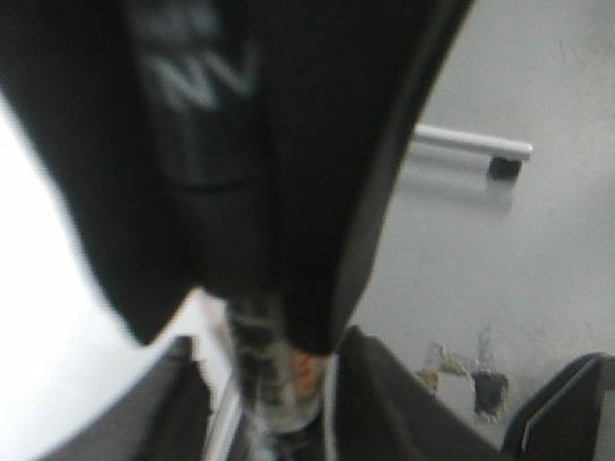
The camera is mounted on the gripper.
depth to pixel (564, 0) (m) = 1.43
farther from lens, pixel (32, 173) or pixel (426, 161) = pixel (426, 161)
camera-nearest of pixel (607, 362) and pixel (327, 316) = pixel (327, 316)
